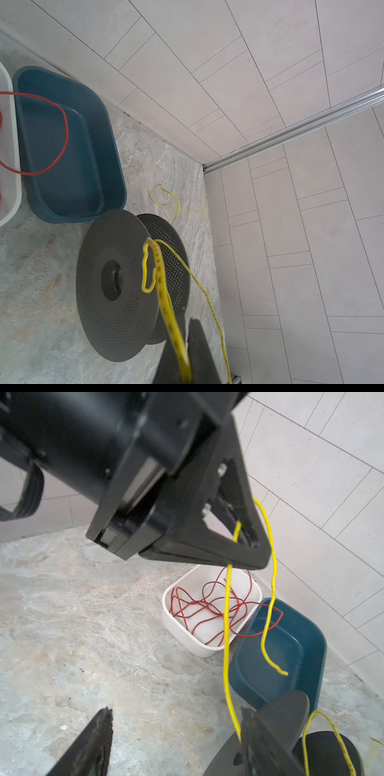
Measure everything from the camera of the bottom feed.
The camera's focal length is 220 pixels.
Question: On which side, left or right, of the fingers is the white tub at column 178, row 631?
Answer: right

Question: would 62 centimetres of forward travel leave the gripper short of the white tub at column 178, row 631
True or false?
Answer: false

